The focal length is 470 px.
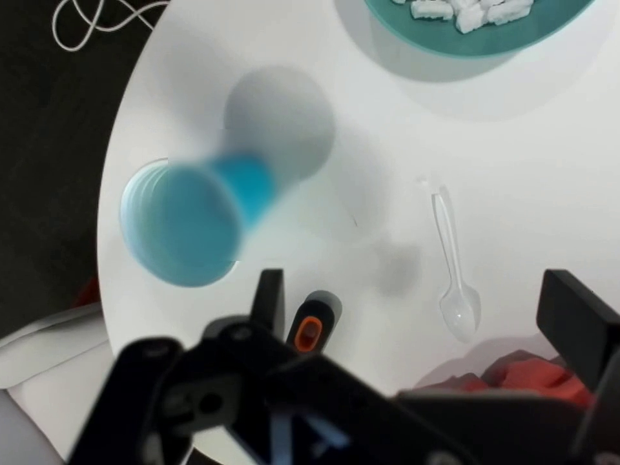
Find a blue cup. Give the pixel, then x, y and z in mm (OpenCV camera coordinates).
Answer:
[188,225], at (-99, -6, 390)

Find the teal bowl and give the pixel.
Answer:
[472, 46]

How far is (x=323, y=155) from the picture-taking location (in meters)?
0.412

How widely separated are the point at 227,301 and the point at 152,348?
379 mm

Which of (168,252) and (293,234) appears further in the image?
(293,234)

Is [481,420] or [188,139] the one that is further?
[188,139]

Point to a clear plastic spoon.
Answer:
(457,283)

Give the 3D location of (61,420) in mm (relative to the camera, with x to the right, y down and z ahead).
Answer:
(-529, 399, 1021)

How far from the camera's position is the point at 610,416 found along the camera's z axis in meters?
0.078

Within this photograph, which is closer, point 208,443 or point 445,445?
point 445,445

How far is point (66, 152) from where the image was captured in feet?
4.379

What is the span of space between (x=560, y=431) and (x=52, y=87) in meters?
1.467

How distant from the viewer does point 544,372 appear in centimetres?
39.4

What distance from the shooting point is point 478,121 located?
1.235ft

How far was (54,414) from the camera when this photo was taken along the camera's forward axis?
1.020 meters

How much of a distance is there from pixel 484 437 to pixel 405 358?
39.0 cm

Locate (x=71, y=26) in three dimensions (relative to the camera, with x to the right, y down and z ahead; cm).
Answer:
(-60.9, -52.8, 122.8)

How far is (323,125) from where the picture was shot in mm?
403

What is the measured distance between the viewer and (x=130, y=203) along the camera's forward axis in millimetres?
328

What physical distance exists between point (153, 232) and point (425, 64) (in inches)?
9.68
